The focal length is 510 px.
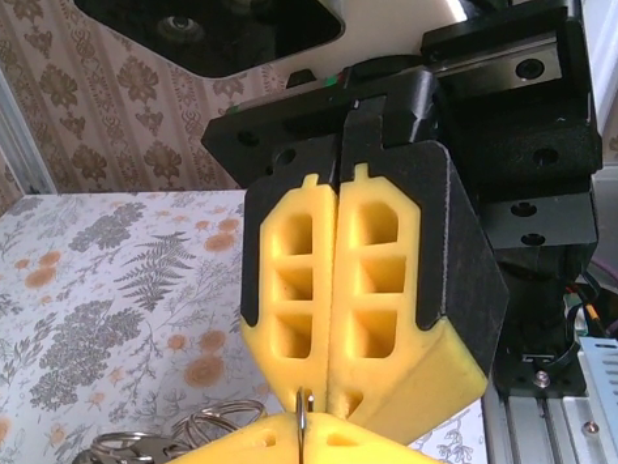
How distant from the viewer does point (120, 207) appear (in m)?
0.782

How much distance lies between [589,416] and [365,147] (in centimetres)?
39.6

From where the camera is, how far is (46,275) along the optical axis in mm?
654

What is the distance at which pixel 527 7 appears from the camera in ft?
0.372

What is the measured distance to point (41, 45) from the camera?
76.9 centimetres

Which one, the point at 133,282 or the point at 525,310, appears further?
the point at 133,282

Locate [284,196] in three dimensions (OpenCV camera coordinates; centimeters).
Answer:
(-0.6, -0.9, 12.6)

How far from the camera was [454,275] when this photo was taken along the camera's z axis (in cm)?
10.2

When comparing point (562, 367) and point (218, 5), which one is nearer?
point (218, 5)

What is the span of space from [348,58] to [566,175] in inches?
2.55

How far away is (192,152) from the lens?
0.832m

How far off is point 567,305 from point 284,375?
0.461 m

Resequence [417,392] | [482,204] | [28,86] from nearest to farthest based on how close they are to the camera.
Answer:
[417,392], [482,204], [28,86]

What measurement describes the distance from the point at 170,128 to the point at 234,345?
0.436 m

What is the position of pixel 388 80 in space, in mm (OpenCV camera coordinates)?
(19, -36, 124)

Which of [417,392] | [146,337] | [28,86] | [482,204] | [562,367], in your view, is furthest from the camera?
[28,86]

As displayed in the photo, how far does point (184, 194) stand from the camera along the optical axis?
2.586ft

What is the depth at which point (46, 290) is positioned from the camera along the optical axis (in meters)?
0.627

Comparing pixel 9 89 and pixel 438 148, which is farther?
pixel 9 89

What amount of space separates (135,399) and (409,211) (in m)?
0.439

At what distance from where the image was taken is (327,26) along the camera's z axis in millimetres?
110

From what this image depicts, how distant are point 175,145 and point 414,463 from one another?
0.814 metres

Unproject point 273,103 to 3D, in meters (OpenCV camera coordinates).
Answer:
(-0.010, -0.035, 0.140)
